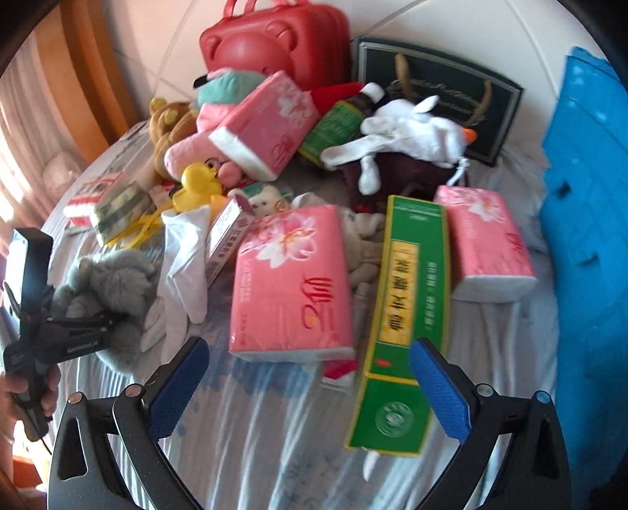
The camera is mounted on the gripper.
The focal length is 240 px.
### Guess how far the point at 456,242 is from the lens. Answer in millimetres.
185 mm

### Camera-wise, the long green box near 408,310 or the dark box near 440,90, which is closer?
the long green box

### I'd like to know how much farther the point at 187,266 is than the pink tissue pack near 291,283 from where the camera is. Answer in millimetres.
29 mm

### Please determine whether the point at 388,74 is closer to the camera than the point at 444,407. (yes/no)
no

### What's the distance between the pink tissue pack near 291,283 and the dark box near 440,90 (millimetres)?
360 mm

